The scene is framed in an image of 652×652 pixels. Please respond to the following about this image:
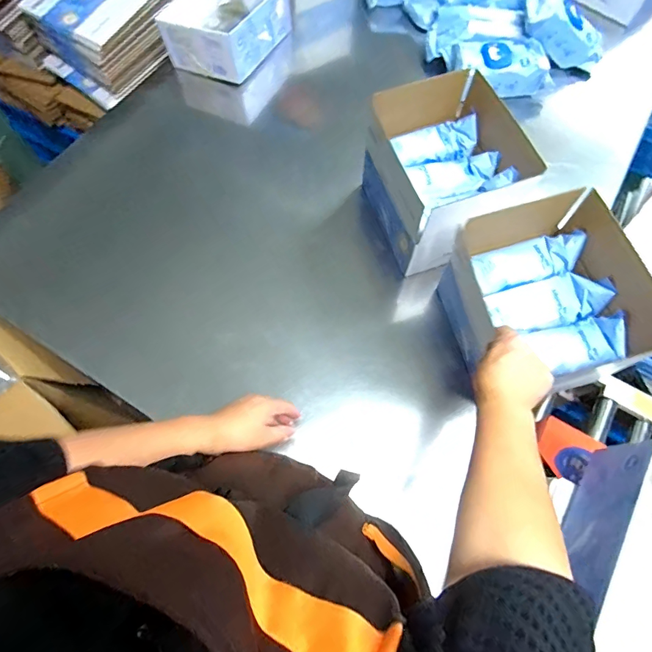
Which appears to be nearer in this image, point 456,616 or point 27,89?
point 456,616

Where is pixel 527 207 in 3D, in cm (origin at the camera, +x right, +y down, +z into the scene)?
(30.3, -17.8, 60.8)

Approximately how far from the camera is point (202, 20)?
3.362ft

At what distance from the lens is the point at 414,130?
77.6cm

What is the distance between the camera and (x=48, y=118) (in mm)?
1203

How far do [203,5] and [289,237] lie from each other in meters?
0.693

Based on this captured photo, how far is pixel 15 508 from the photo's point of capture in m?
0.224

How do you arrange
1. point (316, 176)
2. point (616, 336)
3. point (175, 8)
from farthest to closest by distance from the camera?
point (175, 8) > point (316, 176) > point (616, 336)

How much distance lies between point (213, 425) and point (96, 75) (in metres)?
1.003

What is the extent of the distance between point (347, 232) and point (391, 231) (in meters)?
0.093

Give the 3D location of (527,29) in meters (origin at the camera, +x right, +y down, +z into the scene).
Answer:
(0.458, -0.672, 0.915)

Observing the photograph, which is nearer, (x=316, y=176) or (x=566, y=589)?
(x=566, y=589)

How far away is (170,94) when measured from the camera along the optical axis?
1.073 m

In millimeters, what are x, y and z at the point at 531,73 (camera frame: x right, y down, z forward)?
(467, -573, 916)

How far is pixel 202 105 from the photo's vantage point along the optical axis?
106.5 centimetres

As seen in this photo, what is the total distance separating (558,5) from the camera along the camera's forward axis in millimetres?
923

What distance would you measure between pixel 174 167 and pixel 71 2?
1.438 ft

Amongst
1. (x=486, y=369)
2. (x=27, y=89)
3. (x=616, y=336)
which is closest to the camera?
(x=486, y=369)

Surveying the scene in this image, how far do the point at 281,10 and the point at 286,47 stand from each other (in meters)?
0.084

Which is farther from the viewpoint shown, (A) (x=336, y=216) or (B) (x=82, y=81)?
(B) (x=82, y=81)

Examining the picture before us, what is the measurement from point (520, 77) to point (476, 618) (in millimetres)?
1069

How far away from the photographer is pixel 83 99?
1.104 metres

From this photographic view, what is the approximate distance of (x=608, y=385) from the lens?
2.350 ft
